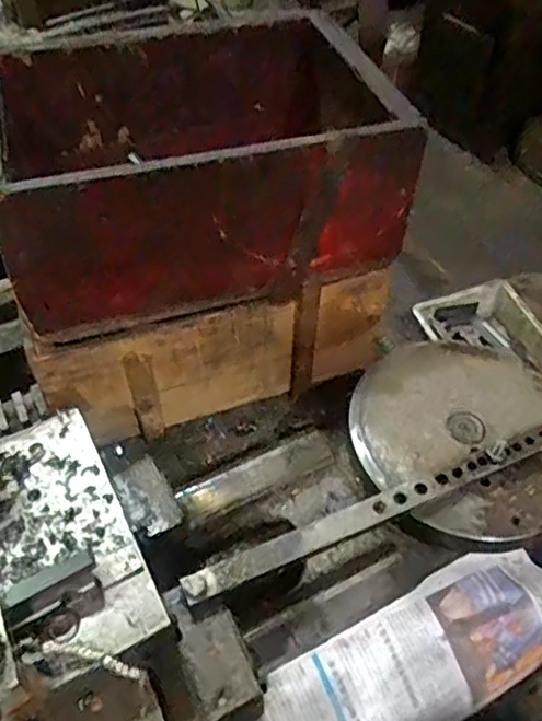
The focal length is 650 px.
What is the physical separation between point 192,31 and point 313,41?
12.0cm

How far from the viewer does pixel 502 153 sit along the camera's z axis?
7.989 ft

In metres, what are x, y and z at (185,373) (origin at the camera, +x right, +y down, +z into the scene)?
(-0.085, 0.013, 0.649)

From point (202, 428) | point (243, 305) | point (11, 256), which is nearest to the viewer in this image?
point (11, 256)

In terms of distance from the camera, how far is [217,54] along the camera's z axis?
2.128 feet

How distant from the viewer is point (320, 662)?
0.525 m

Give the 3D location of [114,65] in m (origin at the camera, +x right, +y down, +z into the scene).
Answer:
(-0.156, -0.294, 0.633)

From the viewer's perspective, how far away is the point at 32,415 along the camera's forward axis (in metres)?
0.511

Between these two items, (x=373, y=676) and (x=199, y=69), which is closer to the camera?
(x=373, y=676)

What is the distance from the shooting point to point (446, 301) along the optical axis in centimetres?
79.2

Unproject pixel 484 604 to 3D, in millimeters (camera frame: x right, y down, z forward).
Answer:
(178, 204, 554)

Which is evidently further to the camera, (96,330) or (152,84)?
(152,84)

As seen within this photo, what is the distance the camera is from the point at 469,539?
48.2 cm

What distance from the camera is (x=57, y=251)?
1.618 ft

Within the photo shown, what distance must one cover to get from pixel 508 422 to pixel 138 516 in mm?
309

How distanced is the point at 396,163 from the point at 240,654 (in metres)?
0.389

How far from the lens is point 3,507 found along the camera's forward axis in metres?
0.434

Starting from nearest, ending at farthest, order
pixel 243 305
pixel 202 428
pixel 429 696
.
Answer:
pixel 429 696 < pixel 243 305 < pixel 202 428

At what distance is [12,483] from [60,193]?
206 millimetres

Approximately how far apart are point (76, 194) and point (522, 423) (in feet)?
1.308

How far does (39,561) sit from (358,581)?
0.719ft

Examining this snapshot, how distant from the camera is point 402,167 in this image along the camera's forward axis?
0.537 m
